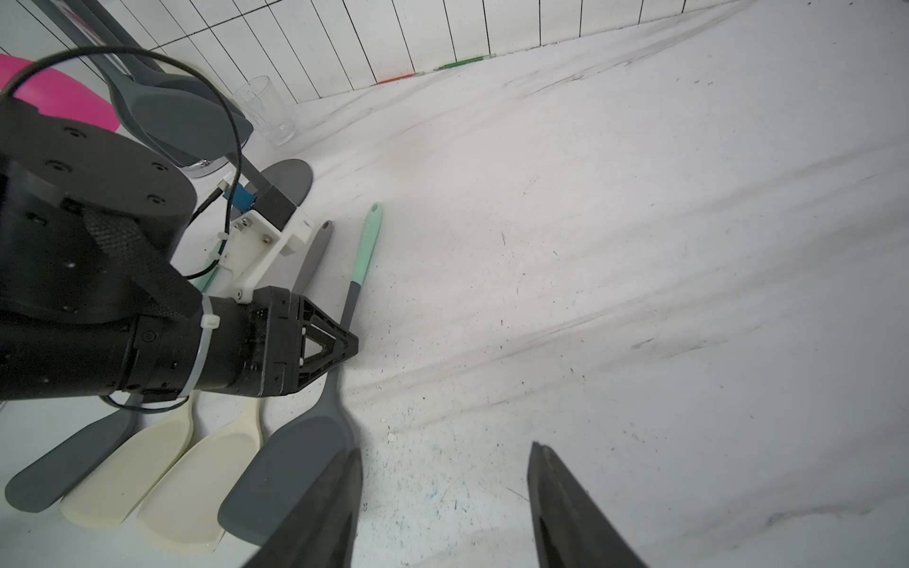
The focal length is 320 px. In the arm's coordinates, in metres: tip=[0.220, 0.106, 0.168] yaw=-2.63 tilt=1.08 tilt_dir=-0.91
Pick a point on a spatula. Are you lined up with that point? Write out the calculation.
Spatula: pixel (109, 493)
Going straight down, the gripper lands at: (503, 493)
Offset right in the picture ≈ -0.337 m
Offset up in the picture ≈ 0.001 m
Picture right, in the arm's axes = (cos(yaw), sin(yaw)) = (cos(-2.63), sin(-2.63)) = (-0.872, -0.490)
Picture up, in the arm's axes = (-sin(yaw), cos(yaw)) = (0.490, -0.872)
Move = offset right * picture right + offset up * picture up = -0.337 * (-0.872, -0.490) + 0.001 * (0.490, -0.872) = (0.294, 0.164) m
Target = tip + move = (0.220, 0.106) + (0.294, 0.164) = (0.514, 0.270) m
Distance to move = sqrt(0.294^2 + 0.164^2) = 0.337 m
Lined up (within 0.02 m)? 0.337 >= 0.02, so no
